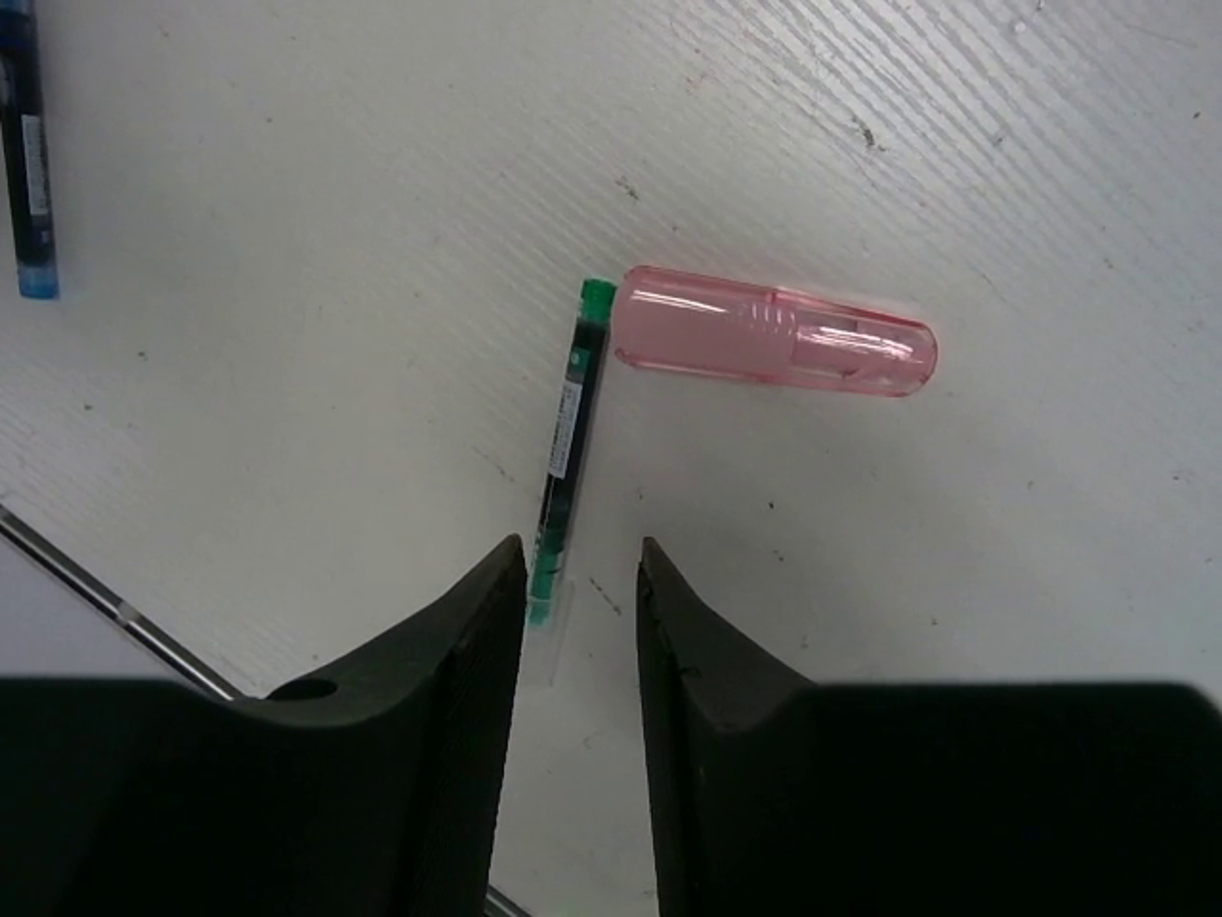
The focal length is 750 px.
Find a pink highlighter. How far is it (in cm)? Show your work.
Position in the image: (684, 323)
Edge pixels: (612, 311), (934, 365)
Size in the image = sqrt((934 - 612)^2 + (365 - 311)^2) = 326 px
Physical size: about 8.6 cm
Depth = focal length * physical size / size in the image = 750 * 8.6 / 326 = 19.8 cm
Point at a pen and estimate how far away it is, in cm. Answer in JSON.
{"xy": [545, 602], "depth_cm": 24.8}
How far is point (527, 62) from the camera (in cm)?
19.7
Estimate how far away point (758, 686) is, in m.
0.08
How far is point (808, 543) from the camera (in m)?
0.23
